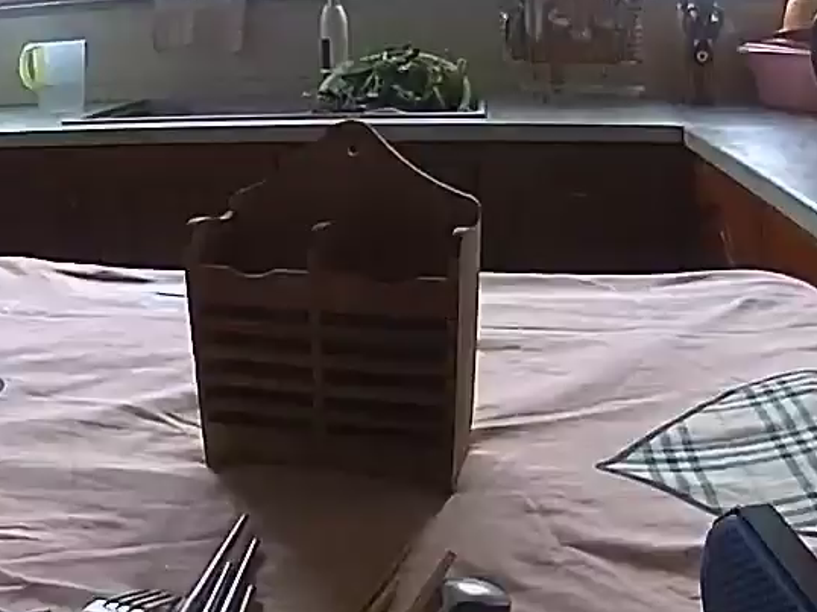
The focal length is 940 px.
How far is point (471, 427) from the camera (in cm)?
54.0
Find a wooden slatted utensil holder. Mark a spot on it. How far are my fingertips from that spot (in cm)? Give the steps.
Where the fingertips would meet: pixel (314, 492), depth ≈ 12.9 cm
Wooden slatted utensil holder: pixel (333, 292), depth ≈ 46.4 cm
Forward = object depth - fingertip depth = 46.4 - 12.9 = 33.5 cm
Right of the fingertips ≈ 1.2 cm
Down from the fingertips ≈ -0.8 cm
Straight-line distance = √(forward² + right² + down²) = √(33.5² + 1.2² + (-0.8)²) = 33.5 cm
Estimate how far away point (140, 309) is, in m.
0.781
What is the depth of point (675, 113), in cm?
165.3
